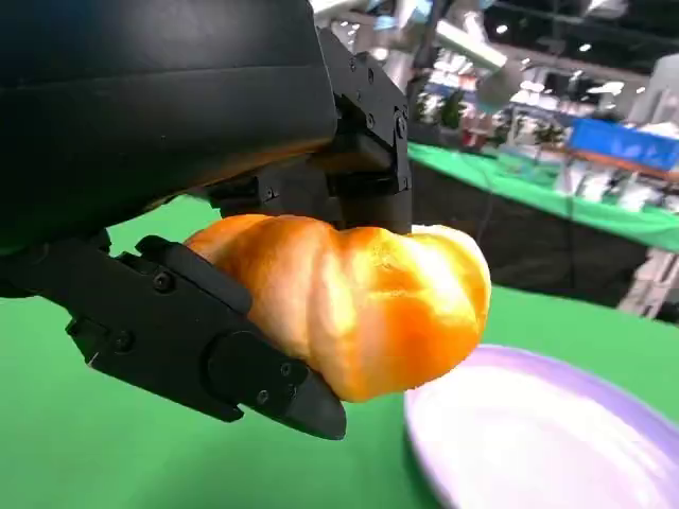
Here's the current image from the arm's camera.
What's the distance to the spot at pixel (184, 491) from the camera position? 20.0 cm, roughly.
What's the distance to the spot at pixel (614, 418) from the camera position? 29.9 cm, roughly.
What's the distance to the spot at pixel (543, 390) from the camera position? 31.9 cm, roughly.
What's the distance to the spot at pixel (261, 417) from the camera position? 25.5 cm, roughly.
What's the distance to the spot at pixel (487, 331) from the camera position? 42.4 cm, roughly.
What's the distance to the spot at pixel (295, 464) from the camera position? 22.7 cm, roughly.
